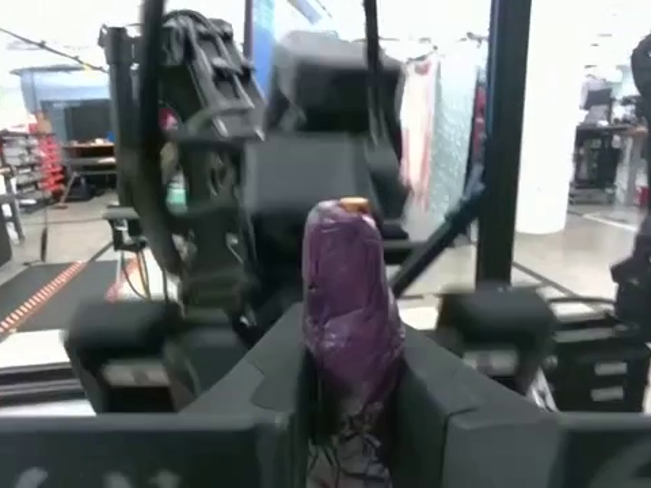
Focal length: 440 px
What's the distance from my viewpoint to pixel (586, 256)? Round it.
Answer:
11 feet
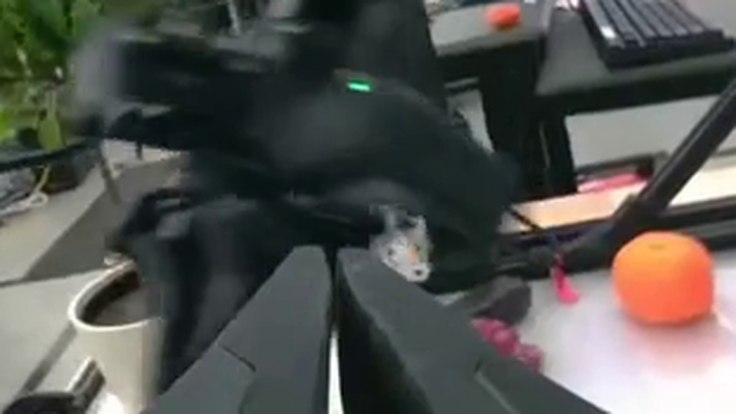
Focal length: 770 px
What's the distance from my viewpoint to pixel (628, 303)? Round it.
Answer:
2 feet
